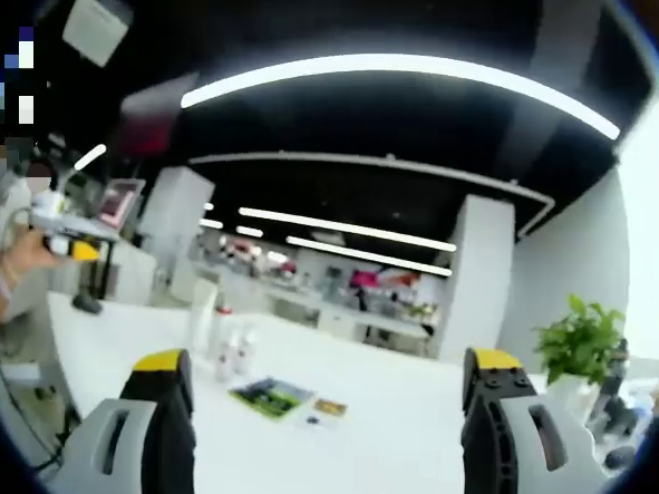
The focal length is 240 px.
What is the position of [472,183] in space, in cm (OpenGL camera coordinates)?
(189.3, 85.1, -266.5)

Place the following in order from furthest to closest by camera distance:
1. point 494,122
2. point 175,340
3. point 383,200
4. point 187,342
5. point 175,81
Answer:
point 383,200, point 494,122, point 175,81, point 175,340, point 187,342

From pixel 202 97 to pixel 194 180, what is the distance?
2.549 meters

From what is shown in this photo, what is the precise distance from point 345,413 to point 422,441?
16.7cm

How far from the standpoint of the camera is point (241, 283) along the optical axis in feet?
9.833

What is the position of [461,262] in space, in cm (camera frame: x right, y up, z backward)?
(156.9, -18.2, -252.1)

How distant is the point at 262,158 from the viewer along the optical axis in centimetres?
350.9

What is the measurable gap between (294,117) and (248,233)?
3449 millimetres

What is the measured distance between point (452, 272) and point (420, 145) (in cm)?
169.2

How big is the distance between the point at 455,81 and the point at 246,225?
523.1 centimetres

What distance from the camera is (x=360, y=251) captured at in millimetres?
5306

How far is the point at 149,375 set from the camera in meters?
0.065

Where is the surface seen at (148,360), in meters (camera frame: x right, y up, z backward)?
(-0.082, -0.051, -0.075)

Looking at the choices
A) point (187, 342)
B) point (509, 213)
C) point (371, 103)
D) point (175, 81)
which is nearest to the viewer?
point (187, 342)

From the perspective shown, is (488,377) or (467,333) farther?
(467,333)

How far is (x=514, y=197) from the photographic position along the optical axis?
97.44 inches

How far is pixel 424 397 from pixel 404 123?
2.557 metres

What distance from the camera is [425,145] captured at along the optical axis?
8.090 feet

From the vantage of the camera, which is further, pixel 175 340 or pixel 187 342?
pixel 175 340

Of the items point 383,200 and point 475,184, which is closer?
point 475,184

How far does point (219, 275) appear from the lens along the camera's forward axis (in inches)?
124.81

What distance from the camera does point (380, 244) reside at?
17.331 feet

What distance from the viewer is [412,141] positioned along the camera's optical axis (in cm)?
248.6
